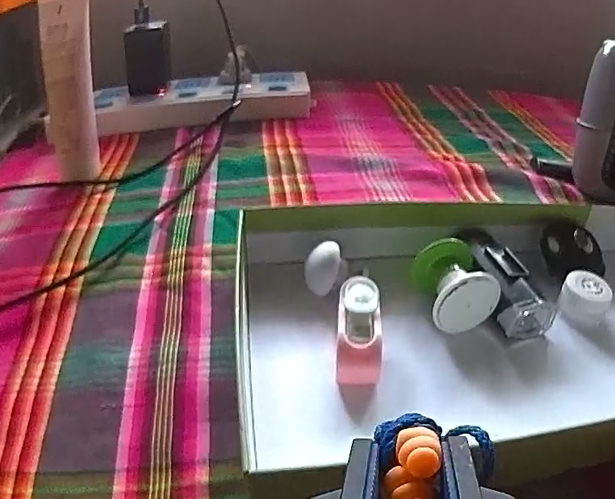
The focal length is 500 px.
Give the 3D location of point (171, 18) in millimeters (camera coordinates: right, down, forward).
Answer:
(-178, -287, 557)

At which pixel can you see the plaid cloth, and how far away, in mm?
[85, 424], 186 mm

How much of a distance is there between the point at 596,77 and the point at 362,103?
24.2 cm

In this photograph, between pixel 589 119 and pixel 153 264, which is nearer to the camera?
pixel 153 264

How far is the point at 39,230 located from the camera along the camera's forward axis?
0.304m

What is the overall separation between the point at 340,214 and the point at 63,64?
23.3cm

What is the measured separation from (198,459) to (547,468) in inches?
5.15

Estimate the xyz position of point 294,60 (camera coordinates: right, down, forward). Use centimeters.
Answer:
(-2.5, -24.0, 60.2)

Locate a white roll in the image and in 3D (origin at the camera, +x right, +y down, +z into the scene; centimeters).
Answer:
[586, 295], at (13.8, 2.0, 21.9)

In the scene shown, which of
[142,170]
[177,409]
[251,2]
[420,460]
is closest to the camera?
[420,460]

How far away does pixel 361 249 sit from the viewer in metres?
0.265

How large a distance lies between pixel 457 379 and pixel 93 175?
0.302 meters

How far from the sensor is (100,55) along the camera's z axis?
56.4cm

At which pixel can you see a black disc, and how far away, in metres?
(571, 248), 0.253 metres

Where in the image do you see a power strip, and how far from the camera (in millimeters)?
(202, 97), 433 millimeters

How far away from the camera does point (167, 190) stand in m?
0.340

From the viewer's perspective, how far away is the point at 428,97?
0.525 meters

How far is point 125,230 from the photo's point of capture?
0.299m

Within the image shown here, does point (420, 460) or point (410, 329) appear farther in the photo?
point (410, 329)

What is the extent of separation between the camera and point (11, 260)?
278 millimetres

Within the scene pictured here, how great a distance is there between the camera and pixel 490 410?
7.34 inches
